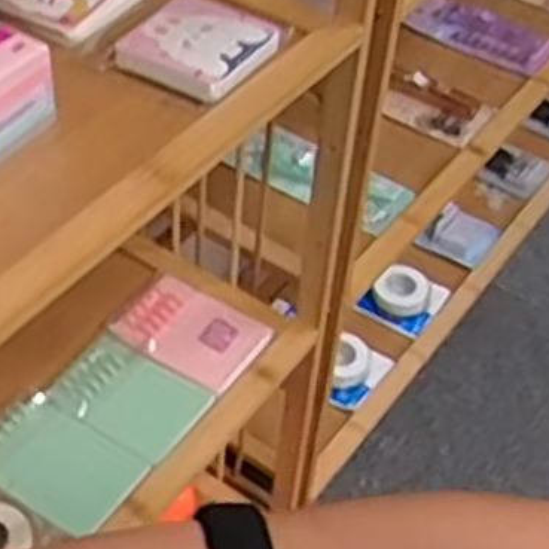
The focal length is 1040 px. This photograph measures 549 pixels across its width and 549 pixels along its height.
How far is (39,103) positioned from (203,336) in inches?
12.74

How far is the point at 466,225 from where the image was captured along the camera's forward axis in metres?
1.394

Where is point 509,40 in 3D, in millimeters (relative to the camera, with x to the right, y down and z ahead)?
(259, -258, 1157)

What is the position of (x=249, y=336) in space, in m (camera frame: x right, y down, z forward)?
(-0.020, 0.048, 0.807)

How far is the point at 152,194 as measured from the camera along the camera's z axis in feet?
1.645

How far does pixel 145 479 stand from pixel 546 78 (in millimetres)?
636

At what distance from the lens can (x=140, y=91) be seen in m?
0.574

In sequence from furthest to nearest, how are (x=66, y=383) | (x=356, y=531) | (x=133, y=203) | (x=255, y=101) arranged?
(x=66, y=383) > (x=255, y=101) > (x=133, y=203) > (x=356, y=531)

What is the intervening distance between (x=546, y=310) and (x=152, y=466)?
87.1 cm

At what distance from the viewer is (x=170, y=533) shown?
0.404 metres

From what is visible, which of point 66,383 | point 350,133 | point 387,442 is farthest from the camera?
point 387,442

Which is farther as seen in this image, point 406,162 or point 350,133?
point 406,162

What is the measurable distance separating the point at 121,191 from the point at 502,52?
0.760 meters

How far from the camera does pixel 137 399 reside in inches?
30.10

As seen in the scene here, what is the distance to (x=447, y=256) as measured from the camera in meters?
1.329

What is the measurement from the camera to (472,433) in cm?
128.1

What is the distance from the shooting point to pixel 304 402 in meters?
0.910

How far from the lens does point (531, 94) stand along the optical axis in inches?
43.48

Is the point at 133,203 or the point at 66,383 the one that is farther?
the point at 66,383

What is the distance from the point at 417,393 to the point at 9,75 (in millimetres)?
906

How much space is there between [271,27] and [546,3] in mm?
751

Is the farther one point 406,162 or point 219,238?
point 406,162

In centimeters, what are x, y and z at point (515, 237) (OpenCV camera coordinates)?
(31.0, -4.9, 136.4)
